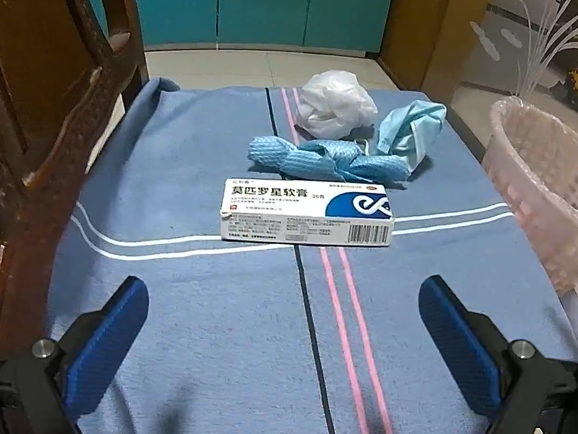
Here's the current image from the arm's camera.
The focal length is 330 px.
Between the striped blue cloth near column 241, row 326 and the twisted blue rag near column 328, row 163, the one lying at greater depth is the twisted blue rag.
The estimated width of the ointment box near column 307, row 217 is 2.1 inches.
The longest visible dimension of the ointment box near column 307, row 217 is 5.2 inches.
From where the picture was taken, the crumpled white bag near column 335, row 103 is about 12.4 inches away.
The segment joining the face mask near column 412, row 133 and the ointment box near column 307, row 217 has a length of 5.2 inches.
